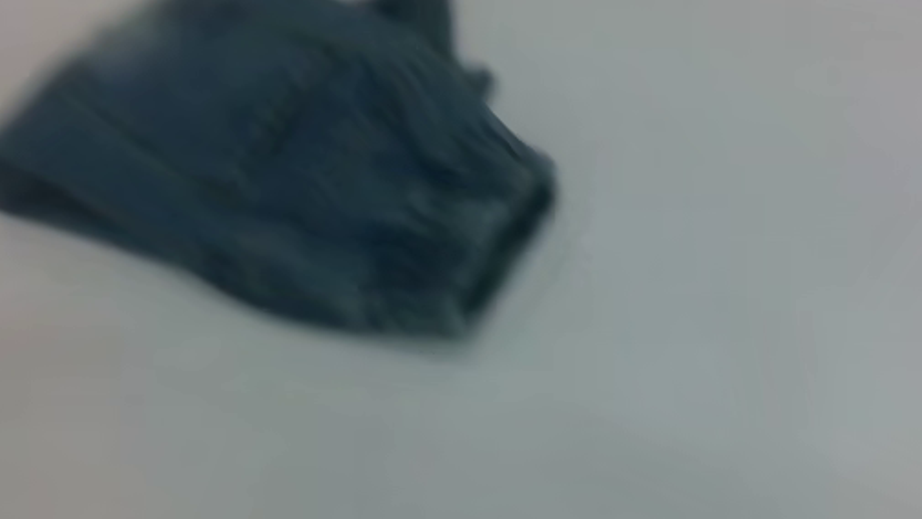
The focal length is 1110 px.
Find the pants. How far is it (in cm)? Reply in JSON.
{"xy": [276, 161], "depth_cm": 57.5}
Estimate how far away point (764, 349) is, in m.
0.545
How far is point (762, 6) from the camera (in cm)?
70.8
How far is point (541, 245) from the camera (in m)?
0.588
